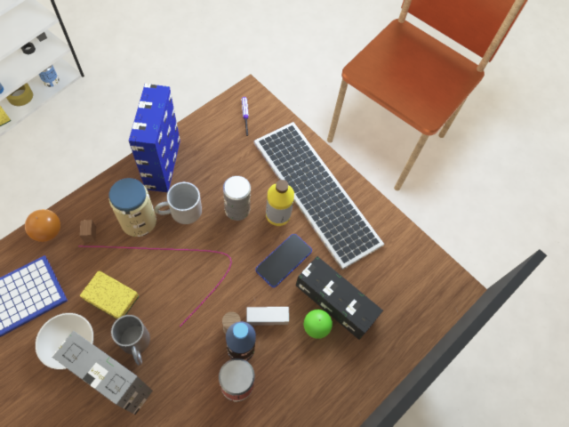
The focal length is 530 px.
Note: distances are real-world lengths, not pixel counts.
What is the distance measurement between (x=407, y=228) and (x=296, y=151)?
0.362 metres

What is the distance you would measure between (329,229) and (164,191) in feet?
1.446

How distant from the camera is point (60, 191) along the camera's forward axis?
7.355ft

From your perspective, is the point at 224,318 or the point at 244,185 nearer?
the point at 224,318

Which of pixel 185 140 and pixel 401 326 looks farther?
pixel 185 140

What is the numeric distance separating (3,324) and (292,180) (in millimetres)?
771

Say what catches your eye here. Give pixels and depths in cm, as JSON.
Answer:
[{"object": "box", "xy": [155, 137], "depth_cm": 118.5}, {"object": "can", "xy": [236, 197], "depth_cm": 125.3}]

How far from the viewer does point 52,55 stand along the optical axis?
7.620 ft

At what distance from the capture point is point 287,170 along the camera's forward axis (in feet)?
4.653

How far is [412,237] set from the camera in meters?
1.374

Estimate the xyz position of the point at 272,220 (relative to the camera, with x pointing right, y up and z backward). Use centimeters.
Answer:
(-3.0, -1.7, -134.1)

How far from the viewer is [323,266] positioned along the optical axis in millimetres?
1250

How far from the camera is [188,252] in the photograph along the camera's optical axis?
1314 millimetres

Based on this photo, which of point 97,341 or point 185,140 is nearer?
point 97,341

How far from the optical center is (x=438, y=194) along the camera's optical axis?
2364 millimetres

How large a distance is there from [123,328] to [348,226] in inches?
23.51

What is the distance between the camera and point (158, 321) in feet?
4.046

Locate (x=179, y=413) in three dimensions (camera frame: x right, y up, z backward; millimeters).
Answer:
(-229, -434, -1149)
